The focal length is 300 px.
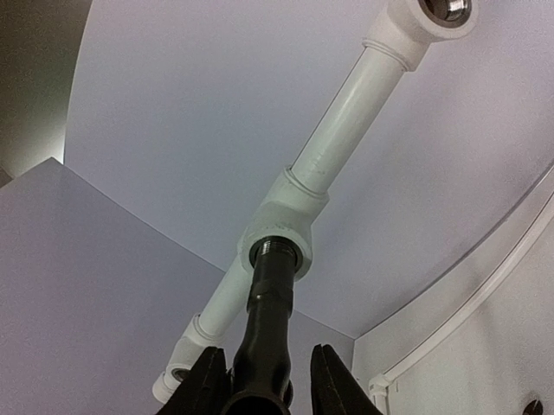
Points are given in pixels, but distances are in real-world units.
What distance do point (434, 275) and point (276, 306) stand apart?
0.575 metres

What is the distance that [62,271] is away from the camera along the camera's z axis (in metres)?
0.494

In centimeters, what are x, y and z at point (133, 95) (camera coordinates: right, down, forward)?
(-27.5, -22.6, 52.6)

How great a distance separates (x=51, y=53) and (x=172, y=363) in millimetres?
814

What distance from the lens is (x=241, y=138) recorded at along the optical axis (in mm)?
520

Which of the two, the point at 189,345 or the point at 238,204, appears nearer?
the point at 189,345

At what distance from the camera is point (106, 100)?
1.797 ft

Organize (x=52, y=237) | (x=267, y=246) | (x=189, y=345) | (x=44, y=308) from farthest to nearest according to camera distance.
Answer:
1. (x=52, y=237)
2. (x=44, y=308)
3. (x=189, y=345)
4. (x=267, y=246)

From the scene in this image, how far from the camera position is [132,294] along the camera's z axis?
21.51 inches

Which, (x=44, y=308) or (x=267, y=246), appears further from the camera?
(x=44, y=308)

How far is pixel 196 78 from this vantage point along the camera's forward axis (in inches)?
18.88

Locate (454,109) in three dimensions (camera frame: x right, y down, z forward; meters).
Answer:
(0.291, -0.157, 0.394)

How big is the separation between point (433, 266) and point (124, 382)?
636 mm

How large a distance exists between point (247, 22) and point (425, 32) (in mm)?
384

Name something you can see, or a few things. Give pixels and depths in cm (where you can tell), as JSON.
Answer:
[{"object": "raised white pipe", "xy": [343, 121], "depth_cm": 14.2}, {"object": "water faucet", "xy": [273, 298]}, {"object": "socket fitting", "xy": [280, 211], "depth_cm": 15.6}]

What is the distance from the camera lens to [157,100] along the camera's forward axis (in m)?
0.520

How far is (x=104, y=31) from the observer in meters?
0.466

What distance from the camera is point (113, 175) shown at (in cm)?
64.6
